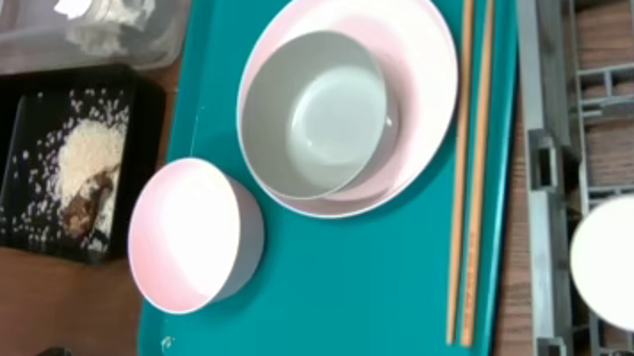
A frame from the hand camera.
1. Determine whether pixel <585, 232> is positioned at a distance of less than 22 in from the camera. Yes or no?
Yes
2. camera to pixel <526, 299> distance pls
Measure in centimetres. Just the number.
35.2
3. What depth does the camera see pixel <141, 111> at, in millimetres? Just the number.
533
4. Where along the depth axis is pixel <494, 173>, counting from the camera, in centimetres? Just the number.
37.1
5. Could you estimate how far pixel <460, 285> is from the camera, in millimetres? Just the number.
373
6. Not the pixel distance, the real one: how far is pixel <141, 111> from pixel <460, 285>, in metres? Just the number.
0.327
